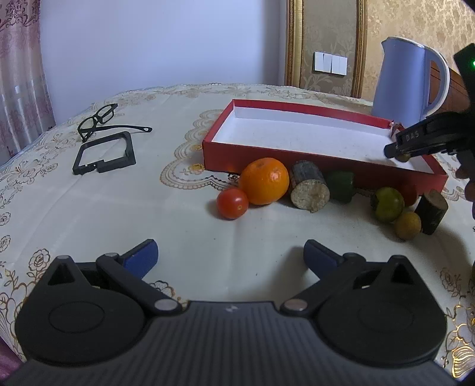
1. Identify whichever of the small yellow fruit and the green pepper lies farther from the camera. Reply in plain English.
Looking at the small yellow fruit and the green pepper, the one further back is the green pepper.
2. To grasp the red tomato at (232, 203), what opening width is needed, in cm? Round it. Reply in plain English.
To grasp the red tomato at (232, 203), the gripper must open about 3 cm.
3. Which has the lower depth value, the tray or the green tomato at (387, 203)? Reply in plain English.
Between the green tomato at (387, 203) and the tray, the nearer to the camera turns out to be the green tomato.
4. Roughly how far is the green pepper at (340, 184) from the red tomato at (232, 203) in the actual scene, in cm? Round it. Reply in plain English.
Going straight from the green pepper to the red tomato at (232, 203) covers 10 cm.
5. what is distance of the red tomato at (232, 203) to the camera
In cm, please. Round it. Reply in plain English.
In this image, the depth of the red tomato at (232, 203) is roughly 17 cm.
